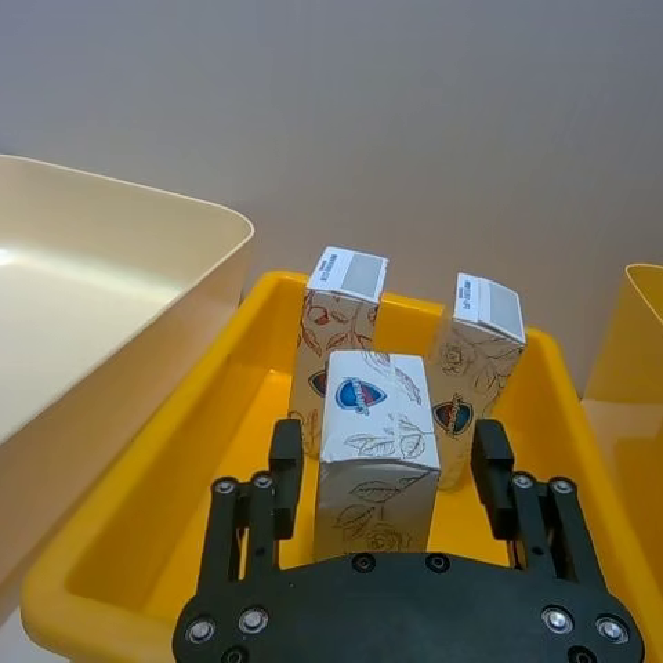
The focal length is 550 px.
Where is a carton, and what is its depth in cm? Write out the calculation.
Pixel: (379, 459)
Endpoints: (320, 453), (438, 463)
Apparent span = √((438 - 320)² + (463 - 453)²) = 118 px
Real span ≈ 3.3 cm
Depth = focal length · real span / apparent span = 550 · 3.3 / 118 = 15.4 cm
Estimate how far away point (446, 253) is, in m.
0.389
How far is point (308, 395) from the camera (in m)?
0.273
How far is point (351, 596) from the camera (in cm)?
11.5
